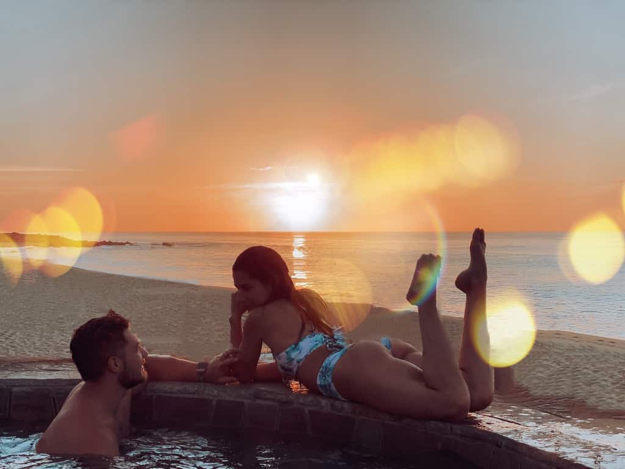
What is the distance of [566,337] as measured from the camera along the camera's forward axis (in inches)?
469

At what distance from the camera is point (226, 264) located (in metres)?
40.0

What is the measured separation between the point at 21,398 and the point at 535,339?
8997mm

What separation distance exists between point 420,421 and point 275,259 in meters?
1.35

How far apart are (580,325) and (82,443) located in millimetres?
15020

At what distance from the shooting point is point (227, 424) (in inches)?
175

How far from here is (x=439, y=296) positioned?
21.2m

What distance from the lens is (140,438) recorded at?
14.0 feet

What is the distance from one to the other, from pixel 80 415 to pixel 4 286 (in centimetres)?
1782

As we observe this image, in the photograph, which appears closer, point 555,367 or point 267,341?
point 267,341

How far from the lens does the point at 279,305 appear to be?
4027 millimetres

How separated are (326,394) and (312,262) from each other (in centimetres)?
4117

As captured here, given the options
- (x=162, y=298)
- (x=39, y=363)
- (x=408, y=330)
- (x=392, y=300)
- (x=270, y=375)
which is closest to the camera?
(x=270, y=375)

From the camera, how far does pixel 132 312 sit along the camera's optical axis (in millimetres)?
14547

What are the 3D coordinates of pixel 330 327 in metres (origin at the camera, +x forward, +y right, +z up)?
(4.16, 0.12, -0.63)

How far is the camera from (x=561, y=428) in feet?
11.9

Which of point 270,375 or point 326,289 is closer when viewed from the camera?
point 270,375

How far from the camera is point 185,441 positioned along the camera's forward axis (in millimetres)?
4254

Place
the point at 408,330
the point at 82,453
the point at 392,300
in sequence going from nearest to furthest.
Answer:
the point at 82,453
the point at 408,330
the point at 392,300

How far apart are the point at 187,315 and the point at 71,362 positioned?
8.29 m

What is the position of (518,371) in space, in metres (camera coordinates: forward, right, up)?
(8.74, 2.95, -1.96)

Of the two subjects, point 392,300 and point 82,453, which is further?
point 392,300

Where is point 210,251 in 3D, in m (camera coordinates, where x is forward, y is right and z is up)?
(62.84, -10.54, -1.79)
